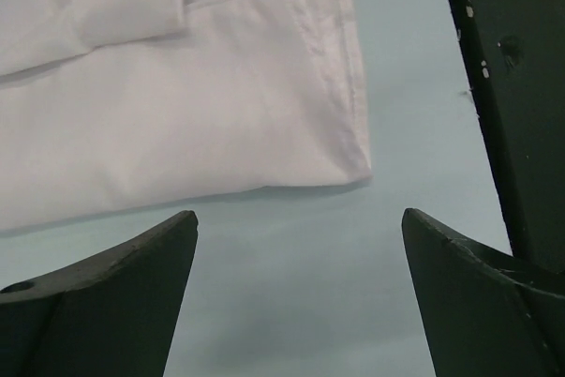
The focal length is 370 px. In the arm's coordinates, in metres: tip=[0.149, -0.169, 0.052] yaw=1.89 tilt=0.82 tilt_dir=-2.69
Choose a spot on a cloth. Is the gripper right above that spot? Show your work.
Cloth: at (170, 75)
Going straight down, the gripper lands at: (311, 205)
Gap right in the picture: about -0.074 m
Gap up in the picture: about 0.069 m
Picture right, in the arm's axes = (cos(yaw), sin(yaw)) = (cos(1.89), sin(1.89)) = (-0.314, 0.949)
Picture up, in the arm's axes = (-sin(yaw), cos(yaw)) = (-0.949, -0.314)
Move = gap right * picture right + gap up * picture up = -0.074 * (-0.314, 0.949) + 0.069 * (-0.949, -0.314) = (-0.042, -0.092) m
New position = tip + move = (0.149, -0.169) + (-0.042, -0.092) = (0.107, -0.261) m
Length of the move = sqrt((-0.042)^2 + (-0.092)^2) = 0.101 m
Lined up (within 0.02 m)? 0.101 >= 0.02, so no
